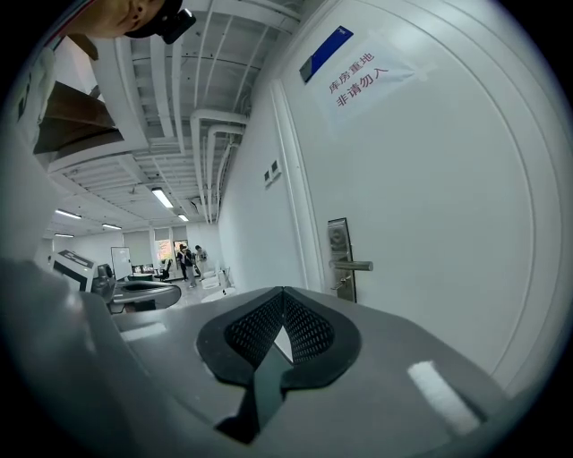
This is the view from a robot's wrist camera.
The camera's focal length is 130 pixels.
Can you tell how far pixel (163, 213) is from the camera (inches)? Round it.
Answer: Roughly 110 inches from the viewpoint.
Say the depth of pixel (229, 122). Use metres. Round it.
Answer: It's about 1.05 metres away.
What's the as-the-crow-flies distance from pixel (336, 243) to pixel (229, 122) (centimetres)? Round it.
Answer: I'd say 143 centimetres.
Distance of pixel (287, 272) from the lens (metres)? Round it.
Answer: 0.70 metres, roughly.
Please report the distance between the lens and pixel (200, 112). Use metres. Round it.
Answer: That's 0.79 metres.
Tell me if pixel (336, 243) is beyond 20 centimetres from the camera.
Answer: Yep.
